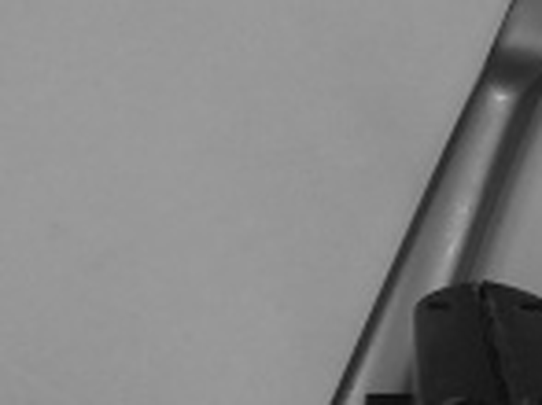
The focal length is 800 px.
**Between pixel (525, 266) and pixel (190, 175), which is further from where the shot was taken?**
Pixel (190, 175).

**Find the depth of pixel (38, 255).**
13.6 cm.

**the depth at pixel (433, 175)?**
12.2 cm.

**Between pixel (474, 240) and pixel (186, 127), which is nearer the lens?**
Pixel (474, 240).

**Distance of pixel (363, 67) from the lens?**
13.8 cm.

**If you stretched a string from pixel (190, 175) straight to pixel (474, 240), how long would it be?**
4.8 cm.

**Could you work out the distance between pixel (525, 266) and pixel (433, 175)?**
2.0 cm.

